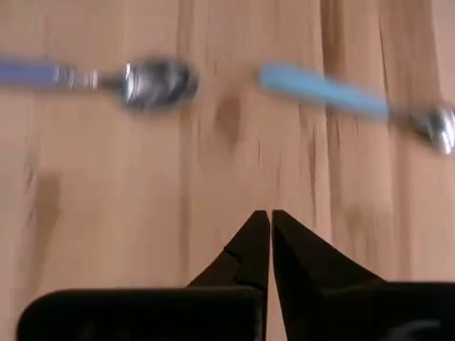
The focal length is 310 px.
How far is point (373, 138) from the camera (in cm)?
20.5
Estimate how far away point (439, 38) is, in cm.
22.4
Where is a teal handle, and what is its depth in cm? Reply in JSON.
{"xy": [283, 79], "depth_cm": 19.3}
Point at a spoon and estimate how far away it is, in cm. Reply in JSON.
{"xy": [437, 123], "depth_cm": 20.8}
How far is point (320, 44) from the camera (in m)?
0.21
